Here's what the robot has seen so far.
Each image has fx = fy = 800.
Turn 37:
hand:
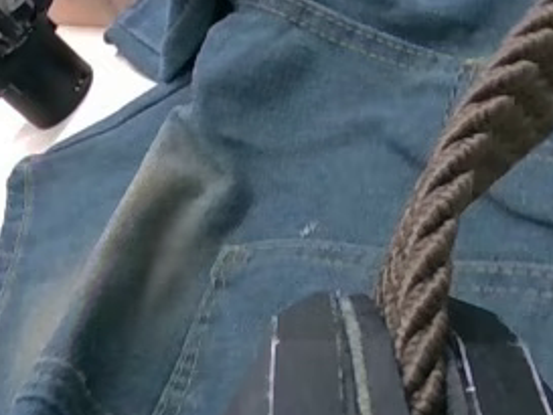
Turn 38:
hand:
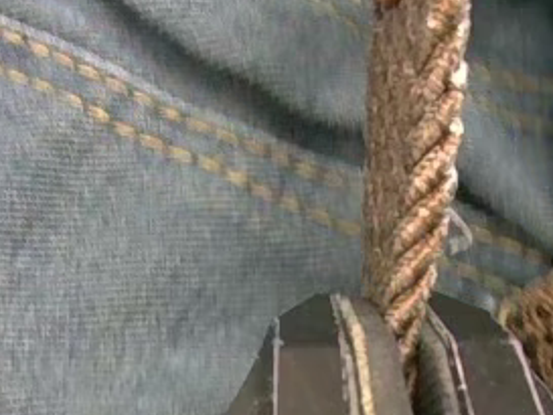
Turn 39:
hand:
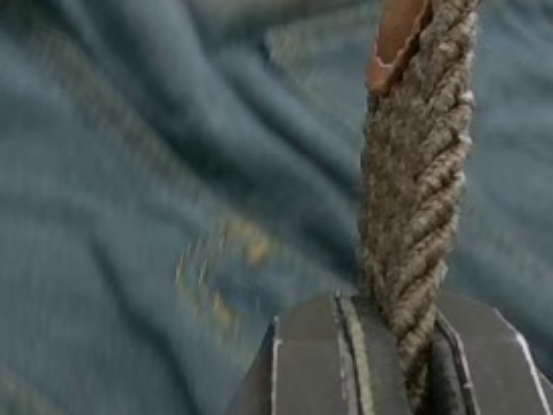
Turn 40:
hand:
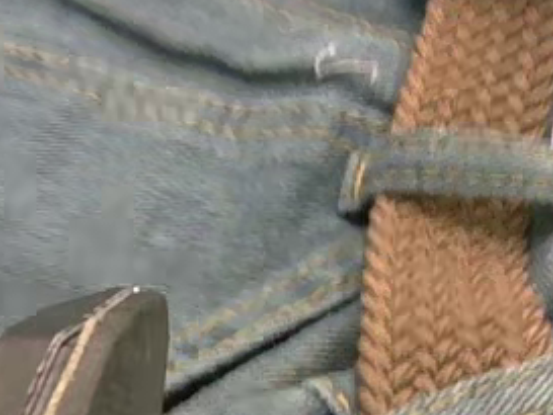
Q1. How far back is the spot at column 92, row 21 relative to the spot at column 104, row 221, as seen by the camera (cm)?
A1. about 3.9 centimeters

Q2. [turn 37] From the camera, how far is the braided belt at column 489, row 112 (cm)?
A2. about 8.1 centimeters

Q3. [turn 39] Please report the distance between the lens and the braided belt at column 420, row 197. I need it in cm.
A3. about 8.1 centimeters

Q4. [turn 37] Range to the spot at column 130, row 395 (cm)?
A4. about 26.2 centimeters

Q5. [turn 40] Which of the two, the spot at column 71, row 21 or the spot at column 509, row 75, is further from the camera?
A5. the spot at column 71, row 21

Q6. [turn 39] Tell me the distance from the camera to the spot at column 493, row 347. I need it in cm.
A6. about 7.3 centimeters

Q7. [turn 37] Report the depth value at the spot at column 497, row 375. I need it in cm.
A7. about 6.8 centimeters

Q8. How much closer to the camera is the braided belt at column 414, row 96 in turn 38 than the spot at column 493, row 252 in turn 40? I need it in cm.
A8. 7.2 centimeters

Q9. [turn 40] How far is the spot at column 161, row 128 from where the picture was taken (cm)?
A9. about 18.7 centimeters

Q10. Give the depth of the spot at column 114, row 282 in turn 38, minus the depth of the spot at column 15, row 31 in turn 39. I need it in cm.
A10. -17.5 centimeters

